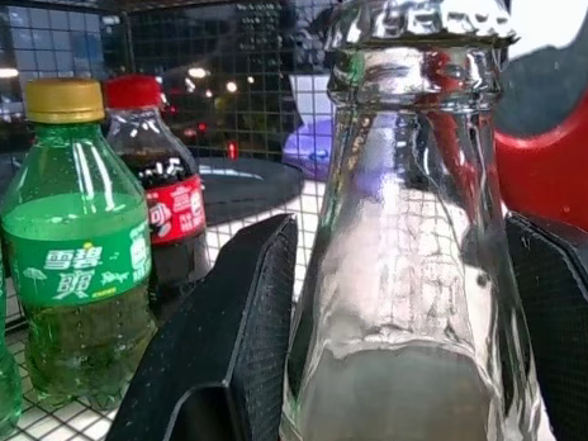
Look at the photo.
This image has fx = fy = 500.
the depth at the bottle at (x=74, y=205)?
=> 21.9 centimeters
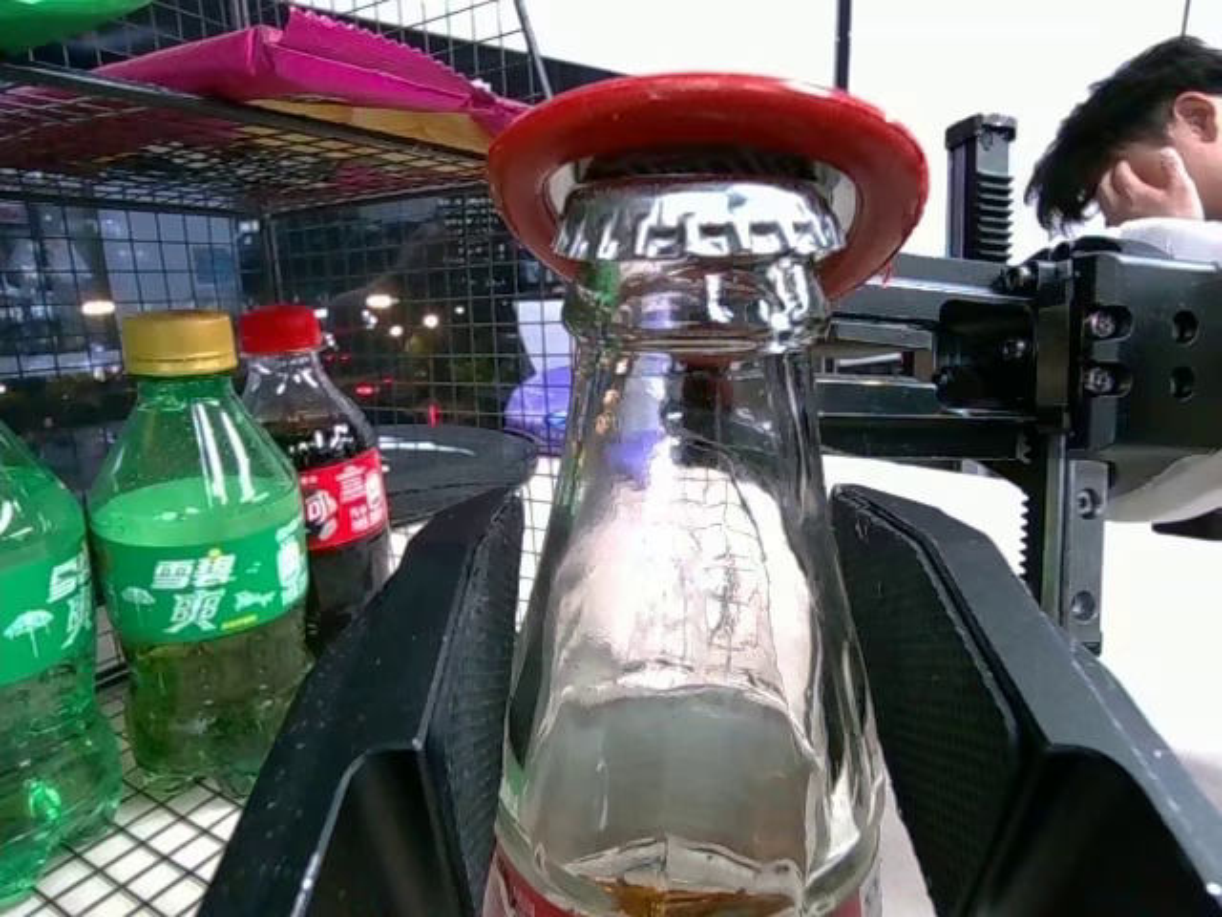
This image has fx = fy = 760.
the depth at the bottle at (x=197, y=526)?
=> 22.4 centimeters
